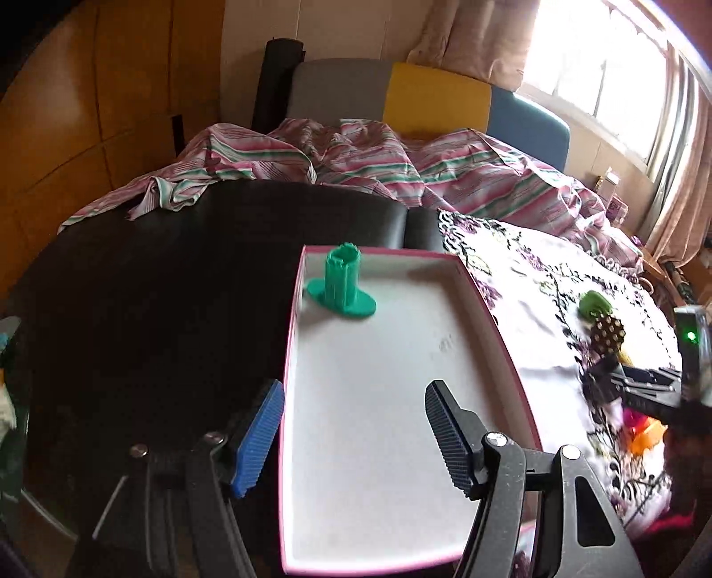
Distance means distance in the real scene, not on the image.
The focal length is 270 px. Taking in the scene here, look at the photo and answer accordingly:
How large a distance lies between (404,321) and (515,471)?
220 millimetres

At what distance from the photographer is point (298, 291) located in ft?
0.86

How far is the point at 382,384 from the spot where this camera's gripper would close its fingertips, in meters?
0.10

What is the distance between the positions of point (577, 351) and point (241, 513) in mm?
418

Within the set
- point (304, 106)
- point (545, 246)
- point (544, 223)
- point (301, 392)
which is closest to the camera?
point (301, 392)

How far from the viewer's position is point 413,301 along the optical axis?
29.4 cm

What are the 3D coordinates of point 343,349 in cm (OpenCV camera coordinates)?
(-0.9, 3.4, 24.3)

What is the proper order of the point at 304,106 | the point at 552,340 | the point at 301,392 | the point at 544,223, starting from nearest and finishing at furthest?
1. the point at 301,392
2. the point at 552,340
3. the point at 544,223
4. the point at 304,106

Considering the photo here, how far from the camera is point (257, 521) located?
0.14m

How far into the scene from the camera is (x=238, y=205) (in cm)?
43.6

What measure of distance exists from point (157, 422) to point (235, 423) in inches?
6.73

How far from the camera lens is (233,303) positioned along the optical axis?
28.0 cm

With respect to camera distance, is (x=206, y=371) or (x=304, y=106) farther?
(x=304, y=106)

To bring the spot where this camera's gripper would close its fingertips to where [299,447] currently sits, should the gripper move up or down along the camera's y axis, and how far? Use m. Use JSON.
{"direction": "down", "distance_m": 0.065}

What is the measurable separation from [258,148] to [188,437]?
0.66m

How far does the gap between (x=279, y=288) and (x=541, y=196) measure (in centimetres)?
66.3

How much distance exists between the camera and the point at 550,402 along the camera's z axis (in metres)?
0.22

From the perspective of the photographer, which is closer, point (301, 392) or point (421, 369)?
point (301, 392)

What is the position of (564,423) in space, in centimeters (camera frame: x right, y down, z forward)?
(21.9, 11.7, 20.3)

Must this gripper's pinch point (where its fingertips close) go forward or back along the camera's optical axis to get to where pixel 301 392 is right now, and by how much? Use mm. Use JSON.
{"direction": "forward", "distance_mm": 80}

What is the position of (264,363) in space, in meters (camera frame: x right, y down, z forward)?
(-0.080, 0.047, 0.234)

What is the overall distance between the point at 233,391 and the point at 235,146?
630 millimetres

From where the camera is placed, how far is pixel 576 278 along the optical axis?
40.8cm

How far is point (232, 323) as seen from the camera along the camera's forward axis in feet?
0.85

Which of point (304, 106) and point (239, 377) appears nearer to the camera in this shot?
point (239, 377)

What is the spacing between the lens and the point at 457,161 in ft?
2.12

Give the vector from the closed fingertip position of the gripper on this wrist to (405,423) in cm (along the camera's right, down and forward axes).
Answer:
(4.1, 5.3, 6.9)
